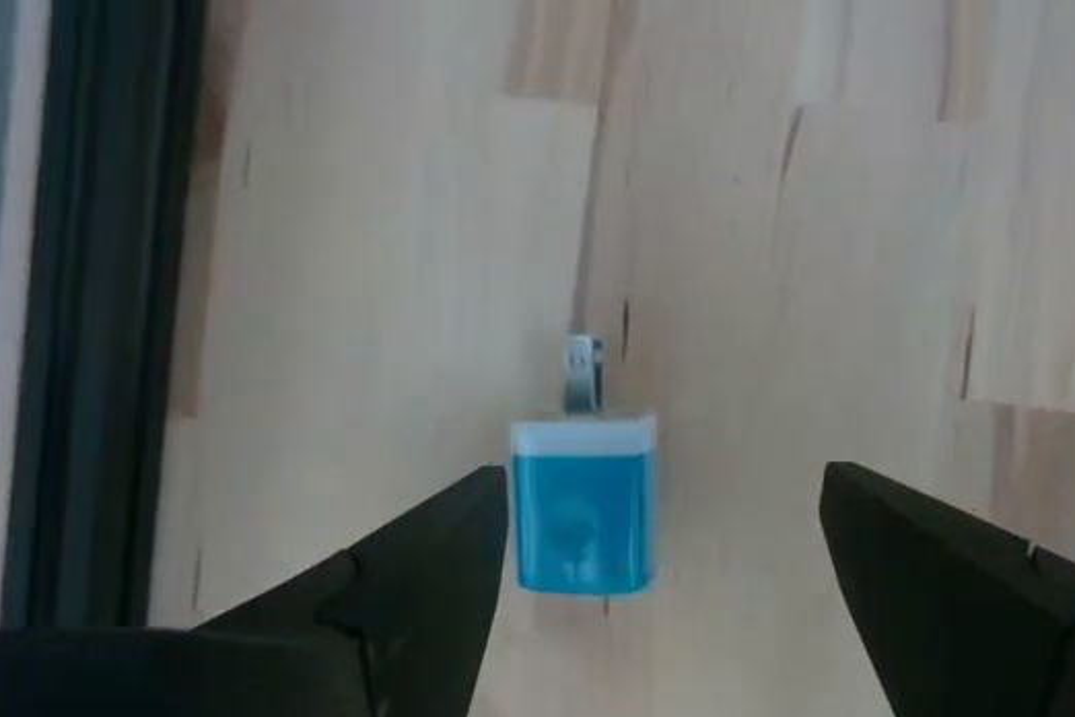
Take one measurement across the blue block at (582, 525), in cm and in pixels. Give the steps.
Real span ≈ 3.4 cm
Edge pixels: (582, 419), (582, 594)
Span in pixels = 594 - 419 = 175 px
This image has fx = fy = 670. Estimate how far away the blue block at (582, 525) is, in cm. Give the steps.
Distance from the camera = focal length * real span / span in pixels = 670 * 3.4 / 175 = 13.0 cm
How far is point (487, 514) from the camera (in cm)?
9.0
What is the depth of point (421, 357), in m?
0.158
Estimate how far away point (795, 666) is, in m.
0.159
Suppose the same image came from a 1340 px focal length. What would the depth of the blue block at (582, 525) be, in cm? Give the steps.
Distance from the camera = focal length * real span / span in pixels = 1340 * 3.4 / 175 = 26.0 cm
